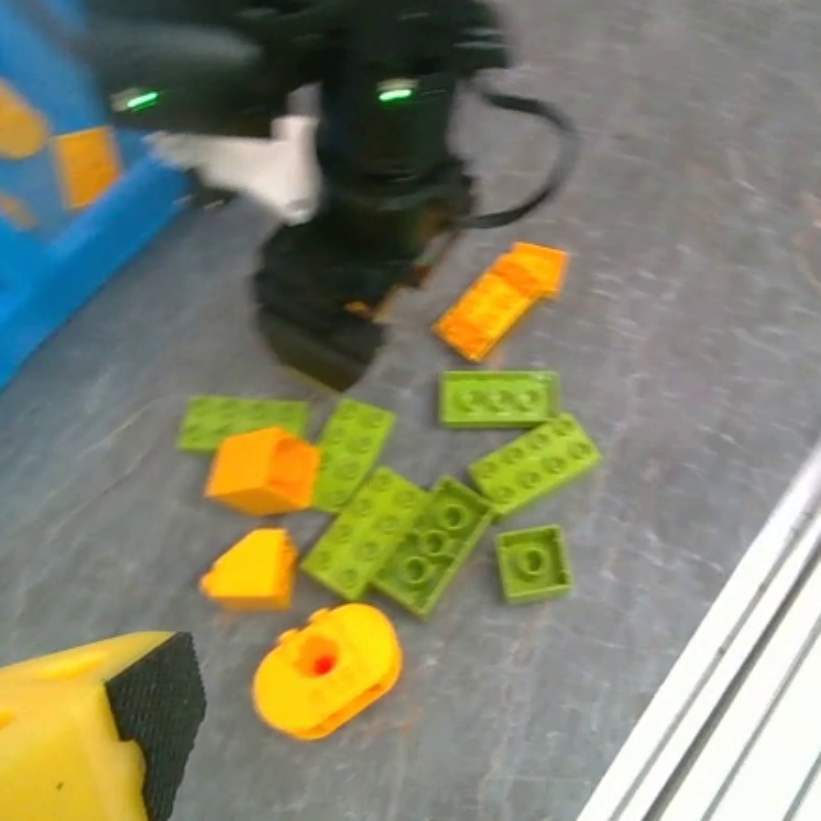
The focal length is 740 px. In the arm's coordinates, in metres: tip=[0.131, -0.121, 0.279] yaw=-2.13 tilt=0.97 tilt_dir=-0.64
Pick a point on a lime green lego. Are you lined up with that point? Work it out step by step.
Lime green lego: pixel (432, 552)
Where the gripper would land if lowered straight down: (468, 768)
Gap right in the image ~ -0.022 m
Gap up in the image ~ 0.097 m
Image right, in the arm's axes = (cos(yaw), sin(yaw)) = (cos(-2.13), sin(-2.13)) = (-0.531, -0.848)
Image up, in the arm's axes = (-sin(yaw), cos(yaw)) = (0.848, -0.531)
Move = gap right * image right + gap up * image up = -0.022 * (-0.531, -0.848) + 0.097 * (0.848, -0.531) = (0.094, -0.033) m
New position = tip + move = (0.131, -0.121) + (0.094, -0.033) = (0.225, -0.154) m
Length of the move = sqrt(0.094**2 + (-0.033)**2) = 0.100 m
Lined up (within 0.02 m)? 0.100 >= 0.02, so no
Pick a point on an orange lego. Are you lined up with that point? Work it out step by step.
Orange lego: pixel (328, 668)
Where the gripper would land if lowered straight down: (468, 768)
Gap right in the image ~ -0.062 m
Gap up in the image ~ 0.038 m
Image right, in the arm's axes = (cos(yaw), sin(yaw)) = (cos(-2.13), sin(-2.13)) = (-0.531, -0.848)
Image up, in the arm's axes = (-sin(yaw), cos(yaw)) = (0.848, -0.531)
Move = gap right * image right + gap up * image up = -0.062 * (-0.531, -0.848) + 0.038 * (0.848, -0.531) = (0.065, 0.032) m
New position = tip + move = (0.131, -0.121) + (0.065, 0.032) = (0.196, -0.089) m
Length of the move = sqrt(0.065**2 + 0.032**2) = 0.072 m
Lined up (within 0.02 m)? 0.072 >= 0.02, so no
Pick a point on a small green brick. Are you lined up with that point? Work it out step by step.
Small green brick: pixel (216, 418)
Where the gripper would land if lowered straight down: (468, 768)
Gap right in the image ~ -0.142 m
Gap up in the image ~ 0.168 m
Image right, in the arm's axes = (cos(yaw), sin(yaw)) = (cos(-2.13), sin(-2.13)) = (-0.531, -0.848)
Image up, in the arm's axes = (-sin(yaw), cos(yaw)) = (0.848, -0.531)
Move = gap right * image right + gap up * image up = -0.142 * (-0.531, -0.848) + 0.168 * (0.848, -0.531) = (0.218, 0.031) m
New position = tip + move = (0.131, -0.121) + (0.218, 0.031) = (0.349, -0.090) m
Length of the move = sqrt(0.218**2 + 0.031**2) = 0.220 m
Lined up (within 0.02 m)? 0.220 >= 0.02, so no
